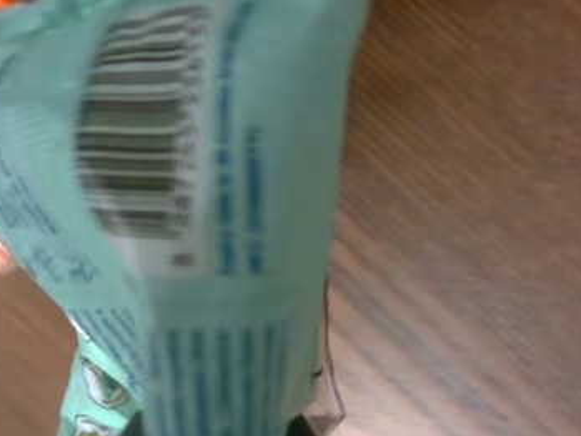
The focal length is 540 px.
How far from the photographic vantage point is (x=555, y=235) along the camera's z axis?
14.4 centimetres

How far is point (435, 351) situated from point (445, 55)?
0.079 m

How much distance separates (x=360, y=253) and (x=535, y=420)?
0.068 meters

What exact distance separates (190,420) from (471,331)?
0.106 m

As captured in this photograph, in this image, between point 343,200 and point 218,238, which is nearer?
point 218,238

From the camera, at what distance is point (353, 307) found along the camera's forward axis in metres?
0.158

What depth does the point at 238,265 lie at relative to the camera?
0.221 feet

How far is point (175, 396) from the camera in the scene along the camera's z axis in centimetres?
6.9

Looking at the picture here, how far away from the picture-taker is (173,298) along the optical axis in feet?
0.217

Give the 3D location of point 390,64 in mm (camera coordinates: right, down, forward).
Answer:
(24, -37, 138)

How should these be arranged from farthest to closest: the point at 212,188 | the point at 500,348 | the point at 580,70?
the point at 500,348 > the point at 580,70 > the point at 212,188

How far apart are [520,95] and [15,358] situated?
0.590 ft

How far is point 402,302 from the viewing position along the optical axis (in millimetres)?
155

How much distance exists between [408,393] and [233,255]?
0.378 feet

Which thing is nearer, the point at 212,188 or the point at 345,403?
the point at 212,188

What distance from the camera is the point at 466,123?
5.50 inches

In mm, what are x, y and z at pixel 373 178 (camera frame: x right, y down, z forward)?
(21, -10, 147)

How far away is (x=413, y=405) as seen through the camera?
0.539ft

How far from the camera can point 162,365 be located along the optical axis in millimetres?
68

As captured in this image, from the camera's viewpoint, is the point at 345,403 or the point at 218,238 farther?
the point at 345,403

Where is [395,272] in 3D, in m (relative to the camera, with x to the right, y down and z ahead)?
(0.028, 0.015, 0.153)

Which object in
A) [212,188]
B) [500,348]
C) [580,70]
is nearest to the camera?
[212,188]

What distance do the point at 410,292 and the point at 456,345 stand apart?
0.066 feet
